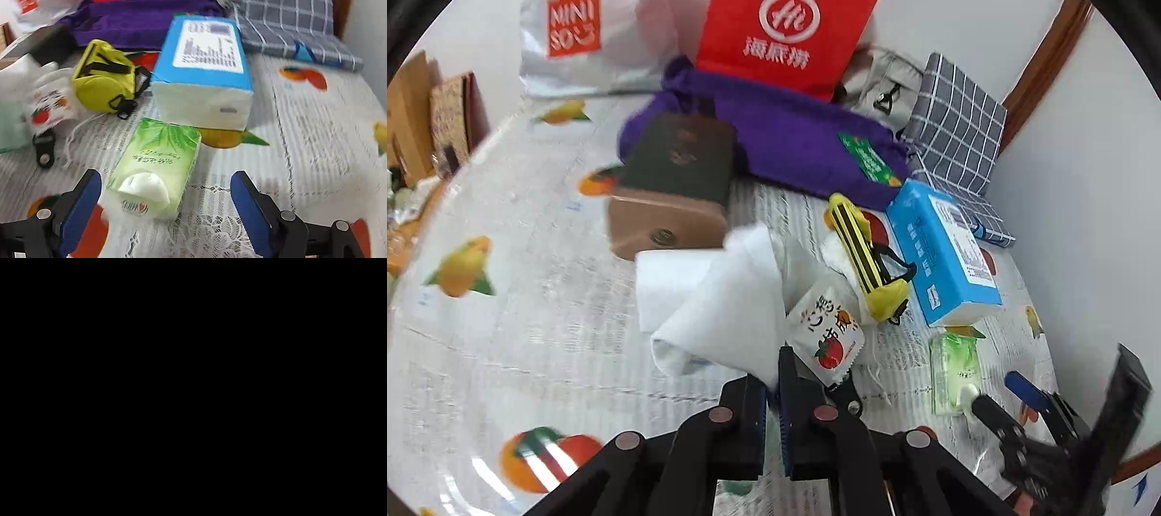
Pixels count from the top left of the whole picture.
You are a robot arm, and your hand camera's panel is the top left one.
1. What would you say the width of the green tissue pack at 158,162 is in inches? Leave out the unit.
2.1
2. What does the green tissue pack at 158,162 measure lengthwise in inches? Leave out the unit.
3.0
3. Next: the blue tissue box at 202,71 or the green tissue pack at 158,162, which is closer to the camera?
green tissue pack
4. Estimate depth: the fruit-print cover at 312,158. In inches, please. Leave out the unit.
6.5
